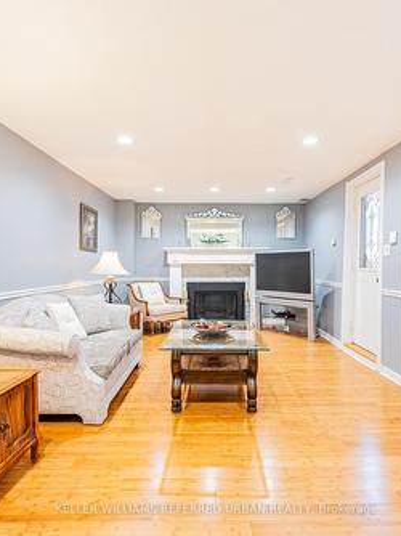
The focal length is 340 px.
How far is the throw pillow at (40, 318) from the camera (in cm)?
262.6
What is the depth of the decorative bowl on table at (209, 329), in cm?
304.1
